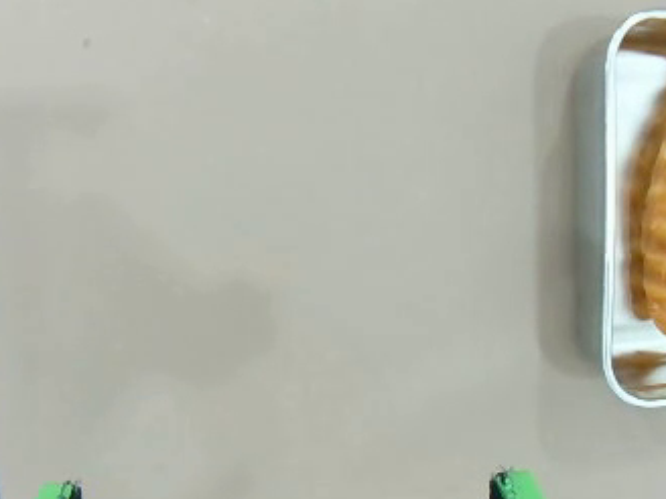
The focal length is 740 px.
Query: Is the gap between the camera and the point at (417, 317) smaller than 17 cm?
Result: No
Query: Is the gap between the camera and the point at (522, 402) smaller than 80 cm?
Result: Yes
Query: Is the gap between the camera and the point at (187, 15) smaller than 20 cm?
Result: No
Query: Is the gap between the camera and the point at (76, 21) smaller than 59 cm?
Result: Yes
